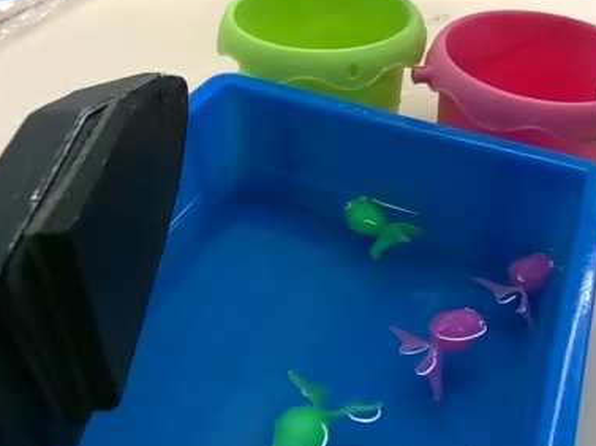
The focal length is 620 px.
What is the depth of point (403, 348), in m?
0.257
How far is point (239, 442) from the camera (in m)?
0.225
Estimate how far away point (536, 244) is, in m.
0.278
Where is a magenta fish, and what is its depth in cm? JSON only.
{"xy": [456, 329], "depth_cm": 26.1}
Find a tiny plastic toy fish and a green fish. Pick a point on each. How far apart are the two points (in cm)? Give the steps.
Tiny plastic toy fish: pixel (530, 271), depth ≈ 27.3 cm
Green fish: pixel (365, 215), depth ≈ 30.9 cm
Offset in the image plane ≈ 7.5 cm
Depth offset = 30.9 − 27.3 = 3.6 cm
Total distance = √(offset in the image plane² + depth offset²) = √(7.5² + 3.6²) = 8.3 cm
